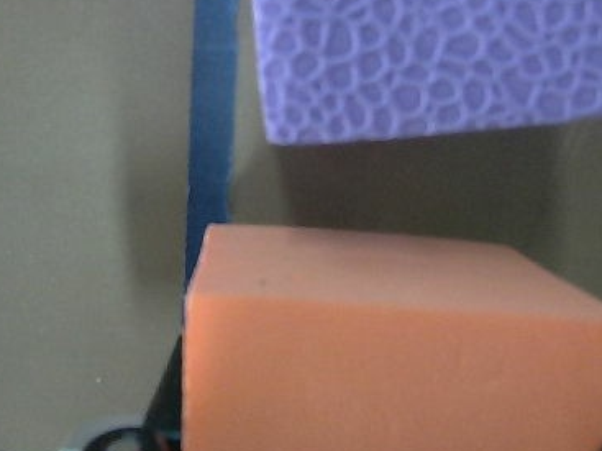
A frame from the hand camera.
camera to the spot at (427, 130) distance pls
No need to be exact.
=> around 11 centimetres
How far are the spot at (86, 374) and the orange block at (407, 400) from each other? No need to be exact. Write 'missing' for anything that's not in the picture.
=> around 10 centimetres
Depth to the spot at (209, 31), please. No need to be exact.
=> around 17 centimetres
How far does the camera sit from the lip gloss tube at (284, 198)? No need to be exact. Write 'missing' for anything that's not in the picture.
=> missing
